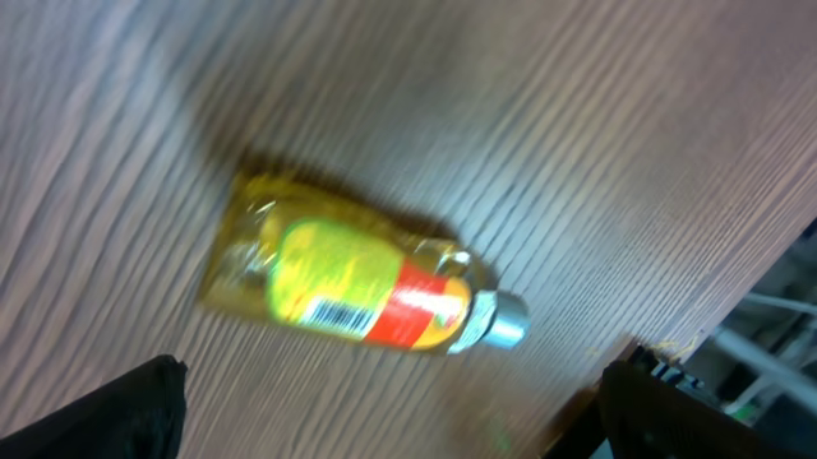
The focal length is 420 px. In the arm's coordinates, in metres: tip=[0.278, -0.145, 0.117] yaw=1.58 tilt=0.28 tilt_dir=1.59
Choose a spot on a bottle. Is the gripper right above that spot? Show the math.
Bottle: at (319, 269)
Spot straight below the gripper: (345, 220)
Error right in the image ≈ -0.013 m
Error up in the image ≈ -0.015 m
Image right, in the arm's axes = (cos(yaw), sin(yaw)) = (cos(1.58), sin(1.58)) = (-0.009, 1.000)
Image up, in the arm's axes = (-sin(yaw), cos(yaw)) = (-1.000, -0.009)
Move = error right × image right + error up × image up = -0.013 × (-0.009, 1.000) + (-0.015) × (-1.000, -0.009) = (0.015, -0.013) m
Goal = tip + move = (0.278, -0.145) + (0.015, -0.013) = (0.293, -0.158) m
Length of the move = √(0.015² + (-0.013)²) = 0.01985 m
Lined up (within 0.02 m)? 0.01985 < 0.02, so yes
